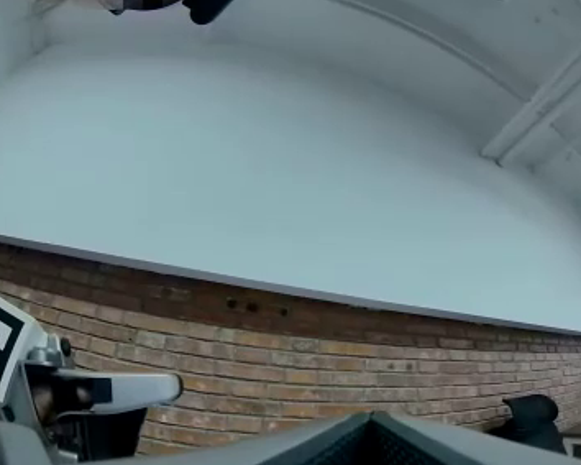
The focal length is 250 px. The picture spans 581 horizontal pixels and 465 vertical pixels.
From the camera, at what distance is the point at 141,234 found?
35.79 inches

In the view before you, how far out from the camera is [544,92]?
101.5cm

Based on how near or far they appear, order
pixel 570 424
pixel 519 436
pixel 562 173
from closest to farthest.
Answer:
pixel 519 436 → pixel 570 424 → pixel 562 173

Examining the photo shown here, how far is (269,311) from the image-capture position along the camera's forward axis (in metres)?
0.926

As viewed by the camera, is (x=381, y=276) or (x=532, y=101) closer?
(x=381, y=276)

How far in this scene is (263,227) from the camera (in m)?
0.963

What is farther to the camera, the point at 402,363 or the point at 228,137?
the point at 228,137

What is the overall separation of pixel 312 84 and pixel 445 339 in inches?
66.72

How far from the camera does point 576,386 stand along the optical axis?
74.0 centimetres

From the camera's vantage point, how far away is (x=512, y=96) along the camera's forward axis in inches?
56.04

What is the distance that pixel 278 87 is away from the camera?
4.908 ft

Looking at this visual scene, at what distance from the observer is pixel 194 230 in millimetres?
932

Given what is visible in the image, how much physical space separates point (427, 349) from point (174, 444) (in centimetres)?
105.5

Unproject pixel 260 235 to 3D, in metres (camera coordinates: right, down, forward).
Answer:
(-0.110, 0.011, 0.943)

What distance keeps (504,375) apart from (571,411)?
0.835 m

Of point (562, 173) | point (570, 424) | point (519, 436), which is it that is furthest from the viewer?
point (562, 173)

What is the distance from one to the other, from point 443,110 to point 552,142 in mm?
1083

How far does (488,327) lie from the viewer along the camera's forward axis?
0.953m

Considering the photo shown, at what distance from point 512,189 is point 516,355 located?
50.99 inches

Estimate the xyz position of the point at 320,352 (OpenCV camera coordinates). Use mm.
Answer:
(96, 442, 854)

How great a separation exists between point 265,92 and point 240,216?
2.868 ft

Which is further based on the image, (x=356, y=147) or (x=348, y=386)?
(x=356, y=147)

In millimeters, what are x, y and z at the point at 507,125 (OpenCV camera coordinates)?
(1432, -860, 1307)
